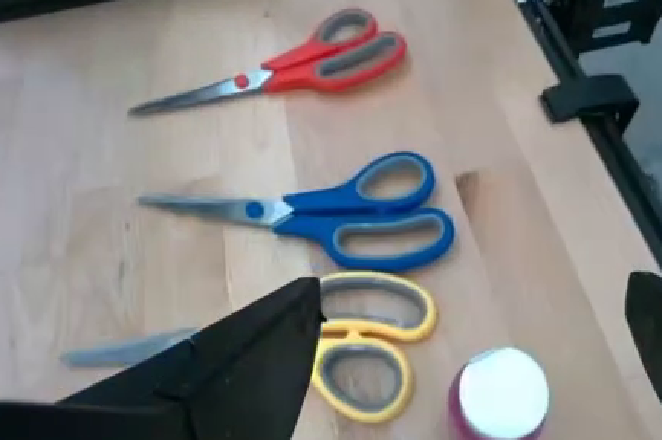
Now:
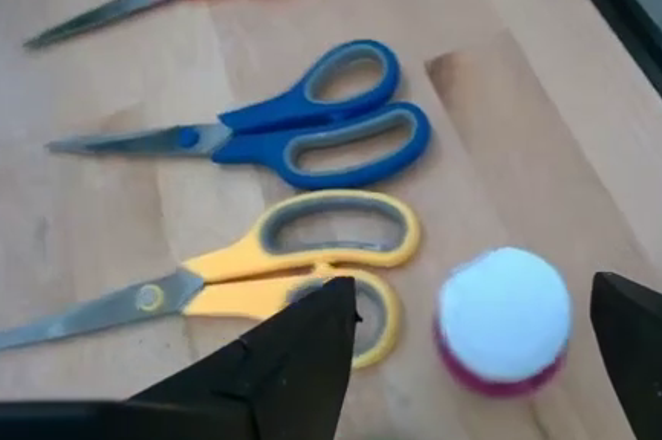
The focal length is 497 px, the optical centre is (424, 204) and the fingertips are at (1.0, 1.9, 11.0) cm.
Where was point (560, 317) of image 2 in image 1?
[541, 401]
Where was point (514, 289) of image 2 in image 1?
[511, 381]
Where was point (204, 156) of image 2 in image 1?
[265, 227]
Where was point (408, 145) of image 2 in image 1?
[436, 245]
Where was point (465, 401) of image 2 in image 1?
out of view
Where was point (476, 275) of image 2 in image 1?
[486, 368]
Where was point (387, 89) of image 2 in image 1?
[423, 195]
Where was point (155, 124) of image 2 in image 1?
[228, 194]
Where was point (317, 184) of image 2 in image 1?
[356, 264]
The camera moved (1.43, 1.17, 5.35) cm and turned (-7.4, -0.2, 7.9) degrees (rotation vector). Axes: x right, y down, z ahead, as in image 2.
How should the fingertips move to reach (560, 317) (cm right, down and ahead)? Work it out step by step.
In image 1: (541, 401)
Lens distortion: small
Corrected for the turn = (541, 401) rotated by (7.4, 0.2, -7.9) degrees = (559, 313)
Shift in y = 313 - 317 = -4 px, too small to triangulate
Estimated depth ≈ 9.6 cm
Right of the camera = (x - centre x) × depth / focal length = (560 - 424) × 9.6 / 497 = 2.6 cm
Down from the camera = (y - centre y) × depth / focal length = (317 - 204) × 9.6 / 497 = 2.2 cm
Offset = (right, down, depth) - fingertips = (2.6, 2.2, 9.6) - (1.0, 1.9, 11.0) = (1.6, 0.3, -1.4) cm
Is that point where the fingertips would close? yes
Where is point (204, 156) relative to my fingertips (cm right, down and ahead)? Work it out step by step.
In image 1: (265, 227)
Lens distortion: small
Corrected for the turn = (265, 227) rotated by (7.4, 0.2, -7.9) degrees = (267, 184)
Shift in x = 267 - 204 = 63 px
Pixels from centre = 267 - 424 = -157 px
Depth = (focal length × move right - pixels from centre × move ahead) / shift = (497 × 1.43 - (-157) × 5.35) / 63 = (710.71 - (-839.95)) / 63 = 1550.66 / 63 = 24.6 cm
Right of the camera = (x - centre x) × depth / focal length = (204 - 424) × 24.6 / 497 = -10.9 cm
Down from the camera = (y - centre y) × depth / focal length = (156 - 204) × 24.6 / 497 = -2.4 cm
Offset = (right, down, depth) - fingertips = (-10.9, -2.4, 24.6) - (1.0, 1.9, 11.0) = (-11.9, -4.3, 13.6) cm
Is that point where the fingertips would close? no
